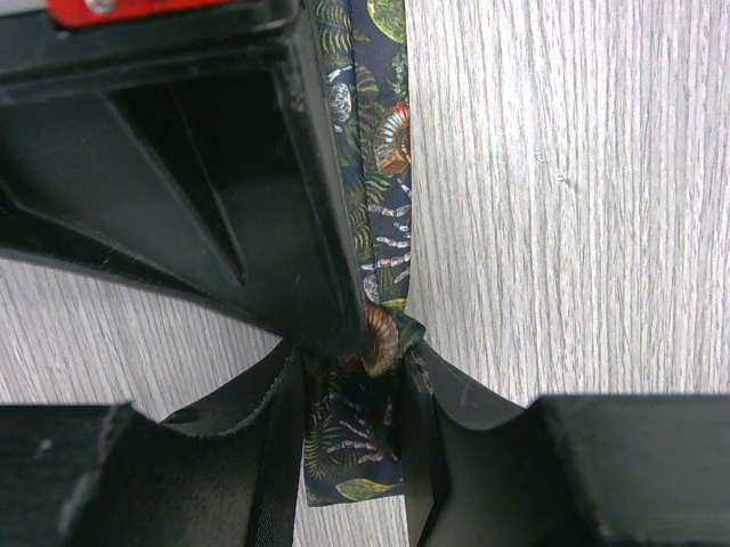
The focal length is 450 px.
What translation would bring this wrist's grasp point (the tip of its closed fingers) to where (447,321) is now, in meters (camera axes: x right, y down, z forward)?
(0.031, -0.003, 0.002)

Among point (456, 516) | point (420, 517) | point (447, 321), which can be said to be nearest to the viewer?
point (456, 516)

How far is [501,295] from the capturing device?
147 mm

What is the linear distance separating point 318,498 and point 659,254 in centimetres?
13.2

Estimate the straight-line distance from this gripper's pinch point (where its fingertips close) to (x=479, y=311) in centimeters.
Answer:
4.2

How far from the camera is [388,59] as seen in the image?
0.12 metres

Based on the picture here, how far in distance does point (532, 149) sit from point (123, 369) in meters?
0.16

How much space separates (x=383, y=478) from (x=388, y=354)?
40 millimetres

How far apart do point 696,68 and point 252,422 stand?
0.15 meters

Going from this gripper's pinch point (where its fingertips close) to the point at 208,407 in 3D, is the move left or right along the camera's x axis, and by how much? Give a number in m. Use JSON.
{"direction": "left", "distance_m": 0.025}

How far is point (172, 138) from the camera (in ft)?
0.21

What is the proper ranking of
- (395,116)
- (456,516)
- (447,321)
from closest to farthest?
1. (456,516)
2. (395,116)
3. (447,321)

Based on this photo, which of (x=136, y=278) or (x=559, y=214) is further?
(x=559, y=214)

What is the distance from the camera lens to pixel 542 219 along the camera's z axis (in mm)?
140

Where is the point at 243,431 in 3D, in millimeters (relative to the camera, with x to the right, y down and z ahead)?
(-17, 22, 62)

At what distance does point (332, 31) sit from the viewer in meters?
0.12

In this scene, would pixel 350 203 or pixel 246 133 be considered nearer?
pixel 246 133

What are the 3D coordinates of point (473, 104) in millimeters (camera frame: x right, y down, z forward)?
(32, -51, 133)

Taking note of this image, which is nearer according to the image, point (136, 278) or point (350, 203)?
point (136, 278)

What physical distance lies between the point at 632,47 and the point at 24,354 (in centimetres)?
22.7

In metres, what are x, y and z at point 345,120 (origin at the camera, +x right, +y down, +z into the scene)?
(-0.006, -0.043, 0.123)

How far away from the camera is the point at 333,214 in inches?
3.08

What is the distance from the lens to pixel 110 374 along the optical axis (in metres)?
0.16

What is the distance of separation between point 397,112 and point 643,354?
115 mm

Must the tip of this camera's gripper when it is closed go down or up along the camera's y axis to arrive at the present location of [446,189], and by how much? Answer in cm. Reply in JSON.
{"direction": "up", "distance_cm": 4.5}

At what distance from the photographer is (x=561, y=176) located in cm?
13.7

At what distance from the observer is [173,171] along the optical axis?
0.07 metres
